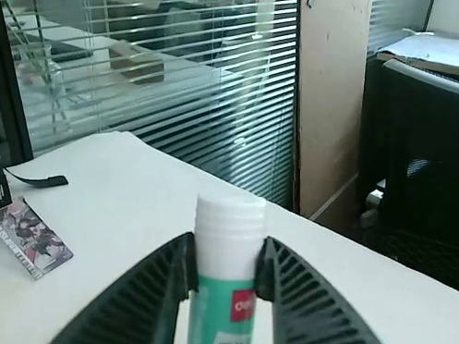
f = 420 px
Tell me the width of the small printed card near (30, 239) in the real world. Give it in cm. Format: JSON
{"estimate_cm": 4.8}

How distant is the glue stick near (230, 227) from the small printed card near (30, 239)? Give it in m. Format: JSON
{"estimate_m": 0.430}

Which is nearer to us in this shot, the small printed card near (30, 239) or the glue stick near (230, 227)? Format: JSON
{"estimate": "glue stick"}

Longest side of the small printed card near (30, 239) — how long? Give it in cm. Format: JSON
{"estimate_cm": 9.4}

